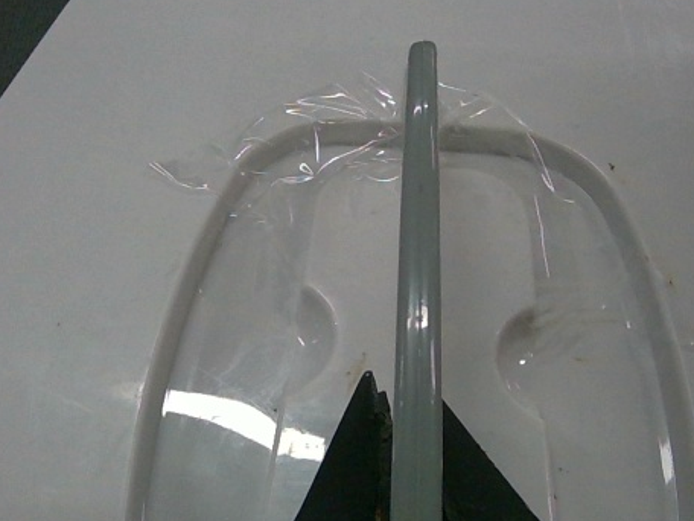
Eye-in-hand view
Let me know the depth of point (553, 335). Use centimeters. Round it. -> 12 centimeters
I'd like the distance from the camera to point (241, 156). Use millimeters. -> 152 millimeters
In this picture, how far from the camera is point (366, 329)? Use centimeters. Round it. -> 12 centimeters
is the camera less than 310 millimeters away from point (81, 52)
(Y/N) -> Y
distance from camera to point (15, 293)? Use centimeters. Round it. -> 13 centimeters
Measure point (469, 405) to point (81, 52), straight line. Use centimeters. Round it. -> 15 centimeters
